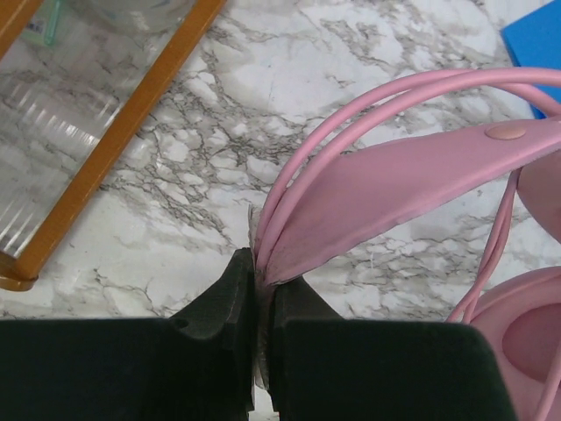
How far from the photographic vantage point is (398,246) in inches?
15.90

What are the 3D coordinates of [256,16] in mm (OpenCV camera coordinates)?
(-28, -208, 357)

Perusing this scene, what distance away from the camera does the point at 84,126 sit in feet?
1.092

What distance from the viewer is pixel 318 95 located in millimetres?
375

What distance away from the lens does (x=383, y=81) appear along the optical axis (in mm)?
387

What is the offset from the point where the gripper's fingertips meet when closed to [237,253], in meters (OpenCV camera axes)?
(-0.011, -0.004, -0.017)

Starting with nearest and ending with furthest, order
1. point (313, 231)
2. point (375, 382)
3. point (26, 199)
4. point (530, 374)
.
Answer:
point (375, 382)
point (313, 231)
point (530, 374)
point (26, 199)

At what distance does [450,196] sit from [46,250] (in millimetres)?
345

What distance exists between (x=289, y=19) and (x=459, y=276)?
35.9 centimetres

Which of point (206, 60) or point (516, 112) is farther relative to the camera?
point (516, 112)

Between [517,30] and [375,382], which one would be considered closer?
[375,382]

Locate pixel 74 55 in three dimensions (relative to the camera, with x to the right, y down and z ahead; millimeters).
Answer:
(-201, -152, 326)

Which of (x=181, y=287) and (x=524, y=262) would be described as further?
(x=524, y=262)

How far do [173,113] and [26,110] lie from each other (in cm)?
13.4

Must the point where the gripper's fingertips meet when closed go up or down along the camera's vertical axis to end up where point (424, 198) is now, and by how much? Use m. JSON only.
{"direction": "up", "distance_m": 0.023}

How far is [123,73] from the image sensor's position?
13.21 inches

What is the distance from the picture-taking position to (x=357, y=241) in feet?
0.327

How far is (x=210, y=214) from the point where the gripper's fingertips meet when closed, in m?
0.226

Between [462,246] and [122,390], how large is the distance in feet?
1.493

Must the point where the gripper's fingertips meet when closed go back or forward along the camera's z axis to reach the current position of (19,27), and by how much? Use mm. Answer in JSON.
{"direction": "forward", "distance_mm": 37}

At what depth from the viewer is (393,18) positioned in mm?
384

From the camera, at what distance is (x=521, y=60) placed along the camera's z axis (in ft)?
1.340

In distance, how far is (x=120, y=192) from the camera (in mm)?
345

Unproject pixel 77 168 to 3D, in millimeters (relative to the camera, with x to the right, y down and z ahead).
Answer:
(-202, -45, 334)

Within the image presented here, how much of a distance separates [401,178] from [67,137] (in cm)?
33.9

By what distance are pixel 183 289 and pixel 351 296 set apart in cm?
18.8

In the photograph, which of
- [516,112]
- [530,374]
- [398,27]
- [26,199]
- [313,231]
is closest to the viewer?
[313,231]
